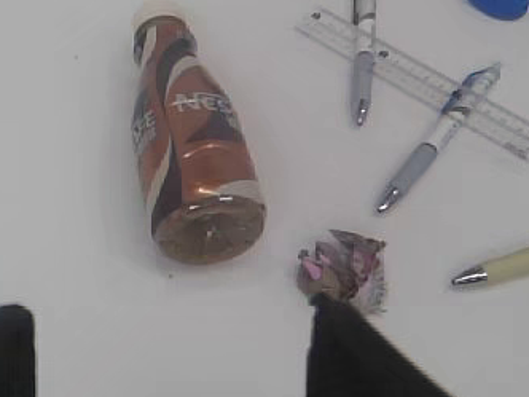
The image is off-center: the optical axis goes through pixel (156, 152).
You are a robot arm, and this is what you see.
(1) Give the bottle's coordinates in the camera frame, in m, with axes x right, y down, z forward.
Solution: (0.015, -0.005, 0.377)
